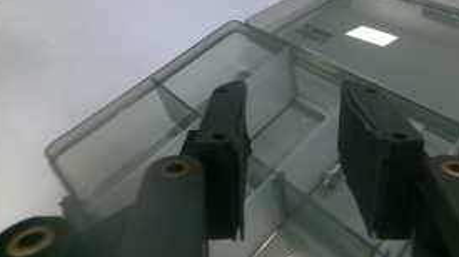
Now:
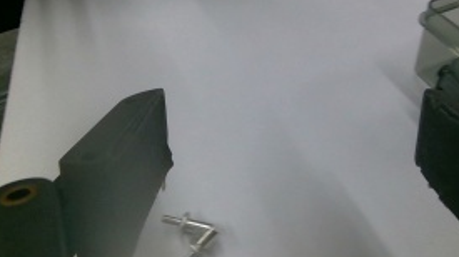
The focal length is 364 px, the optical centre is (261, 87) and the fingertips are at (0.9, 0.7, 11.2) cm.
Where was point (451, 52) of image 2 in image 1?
[64, 191]
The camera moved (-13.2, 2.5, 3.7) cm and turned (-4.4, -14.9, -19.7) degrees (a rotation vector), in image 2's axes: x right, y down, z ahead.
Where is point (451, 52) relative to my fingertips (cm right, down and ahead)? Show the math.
Same point in image 1: (64, 191)
Lens distortion: small
Corrected for the turn = (64, 191) rotated by (4.4, 14.9, 19.7) degrees = (158, 104)
Shift in x = 158 - 451 = -293 px
Pixels from centre = 158 - 261 = -103 px
Depth = (focal length * move right - pixels from centre * move ahead) / shift = (364 * (-13.2) - (-103) * 3.7) / (-293) = (-4804.8 - (-381.1)) / (-293) = -4423.7 / (-293) = 15.1 cm
Right of the camera = (x - centre x) * depth / focal length = (451 - 261) * 15.1 / 364 = 7.9 cm
Down from the camera = (y - centre y) * depth / focal length = (52 - 87) * 15.1 / 364 = -1.5 cm
Offset = (right, down, depth) - fingertips = (7.9, -1.5, 15.1) - (0.9, 0.7, 11.2) = (7.0, -2.2, 3.9) cm
Between the fingers? no
